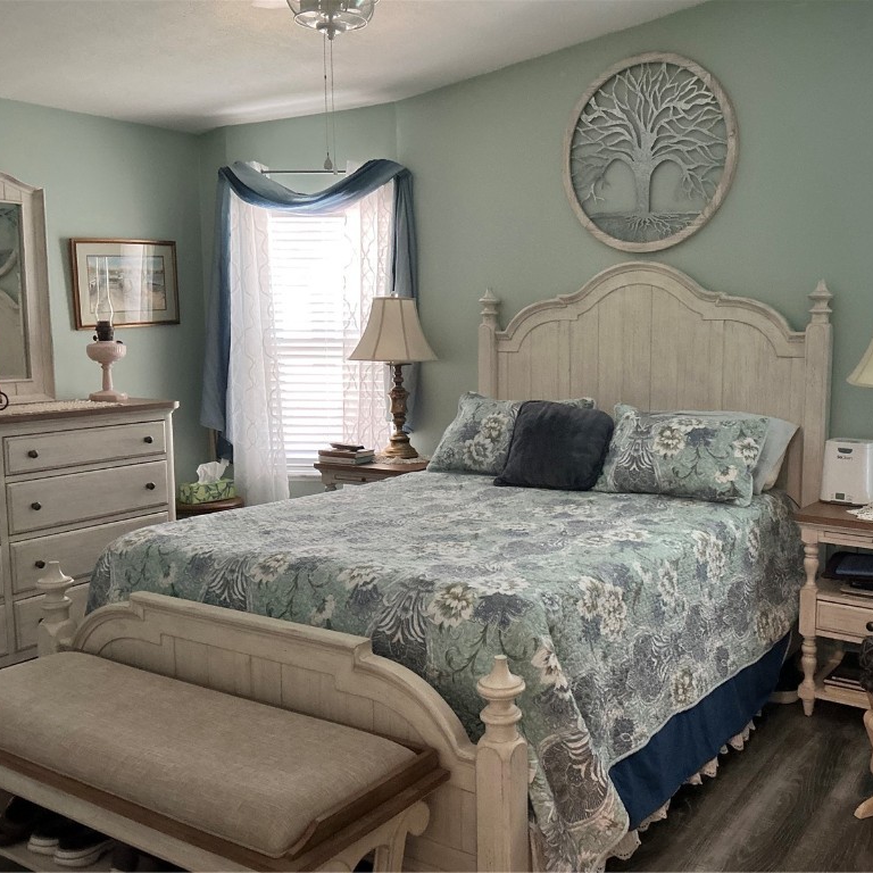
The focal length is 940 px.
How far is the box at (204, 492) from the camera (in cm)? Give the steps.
Edges: (178, 495), (235, 488)
Real size ≈ 29.9 cm
Apparent size = √((235 − 178)² + (495 − 488)²) = 57 px
Depth = focal length × real size / apparent size = 940 × 29.9 / 57 = 493.1 cm
